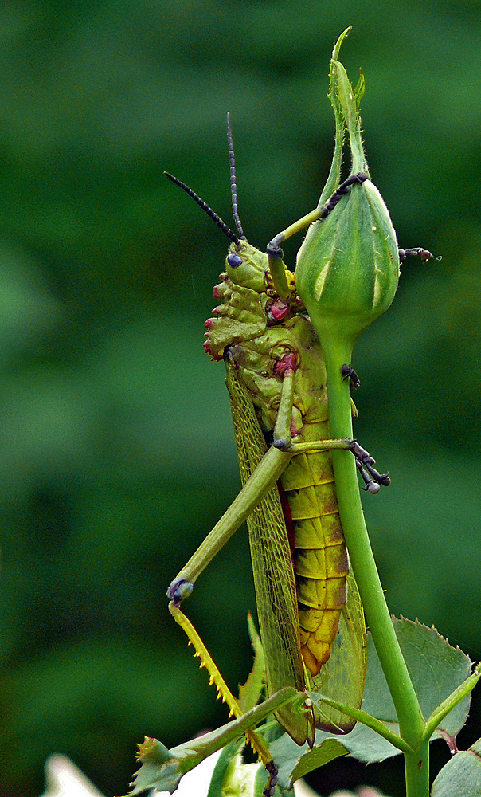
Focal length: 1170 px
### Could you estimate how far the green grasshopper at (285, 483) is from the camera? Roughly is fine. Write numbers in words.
One hundred seventy-one millimetres.

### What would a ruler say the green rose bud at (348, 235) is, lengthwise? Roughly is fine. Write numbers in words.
Thirty-eight millimetres.

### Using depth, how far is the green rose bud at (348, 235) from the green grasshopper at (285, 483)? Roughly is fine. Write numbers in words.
Forty-four millimetres.

